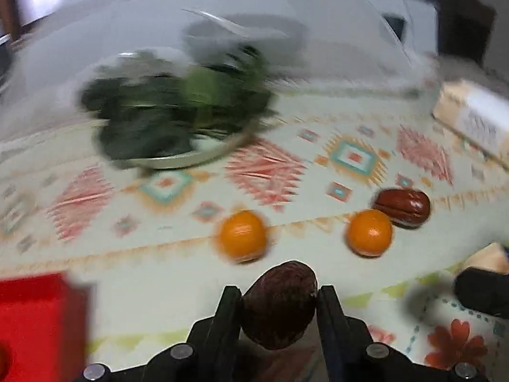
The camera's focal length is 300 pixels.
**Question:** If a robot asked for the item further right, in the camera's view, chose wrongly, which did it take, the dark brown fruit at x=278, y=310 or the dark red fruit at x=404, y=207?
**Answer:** the dark brown fruit

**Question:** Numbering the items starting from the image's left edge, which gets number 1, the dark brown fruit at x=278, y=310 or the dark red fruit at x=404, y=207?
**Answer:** the dark brown fruit

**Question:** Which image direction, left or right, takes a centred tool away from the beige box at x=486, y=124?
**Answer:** left

